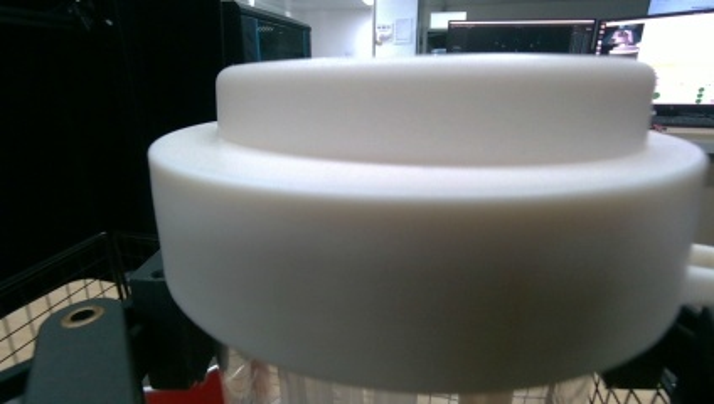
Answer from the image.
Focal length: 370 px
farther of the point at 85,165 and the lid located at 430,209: the point at 85,165
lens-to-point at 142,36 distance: 1.164 m
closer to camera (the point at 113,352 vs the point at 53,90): the point at 113,352
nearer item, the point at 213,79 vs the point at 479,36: the point at 213,79
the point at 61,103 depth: 1.062 m
